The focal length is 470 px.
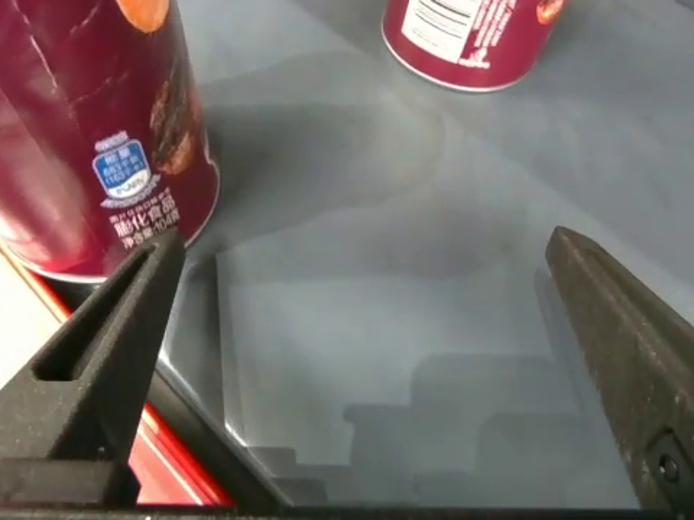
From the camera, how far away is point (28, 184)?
0.094m

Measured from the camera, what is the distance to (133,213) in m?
0.114

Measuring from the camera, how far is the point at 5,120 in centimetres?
7.9

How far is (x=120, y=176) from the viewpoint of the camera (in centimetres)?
10.3

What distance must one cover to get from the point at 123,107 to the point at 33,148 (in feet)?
0.059

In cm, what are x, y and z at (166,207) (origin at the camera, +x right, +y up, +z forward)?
(-4.7, 1.4, 12.1)

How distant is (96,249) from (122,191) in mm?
22

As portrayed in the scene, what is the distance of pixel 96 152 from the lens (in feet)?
0.308

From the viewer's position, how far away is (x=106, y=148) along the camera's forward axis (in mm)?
94

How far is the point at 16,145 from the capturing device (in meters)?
0.084

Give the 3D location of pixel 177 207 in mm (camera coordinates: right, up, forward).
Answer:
(-46, 14, 124)

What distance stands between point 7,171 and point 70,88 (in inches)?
0.94

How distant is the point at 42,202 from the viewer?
99mm

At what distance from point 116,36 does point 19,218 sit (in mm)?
51

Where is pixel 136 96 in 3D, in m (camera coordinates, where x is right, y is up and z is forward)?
(-0.042, 0.032, 0.091)

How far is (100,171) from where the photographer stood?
98mm
